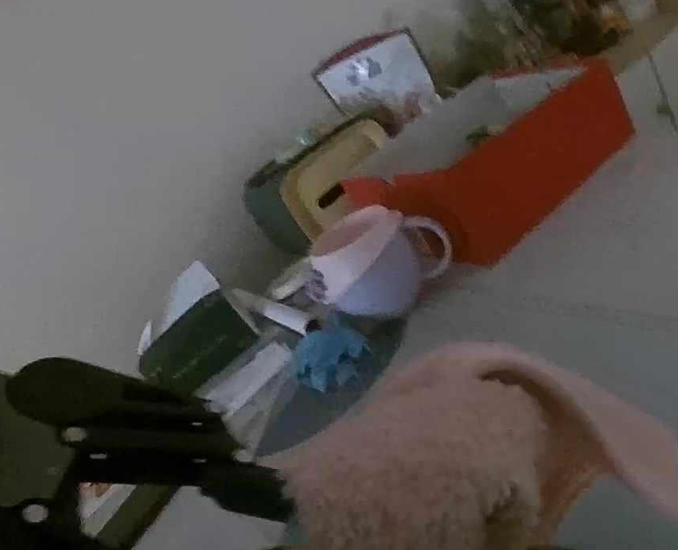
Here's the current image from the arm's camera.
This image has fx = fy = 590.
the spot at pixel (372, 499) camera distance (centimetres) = 9.1
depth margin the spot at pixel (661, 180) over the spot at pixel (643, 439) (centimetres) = 40.9
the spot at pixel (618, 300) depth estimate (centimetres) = 42.5
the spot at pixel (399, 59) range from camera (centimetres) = 78.2
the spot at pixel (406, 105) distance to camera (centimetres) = 81.3
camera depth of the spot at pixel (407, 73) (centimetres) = 78.9
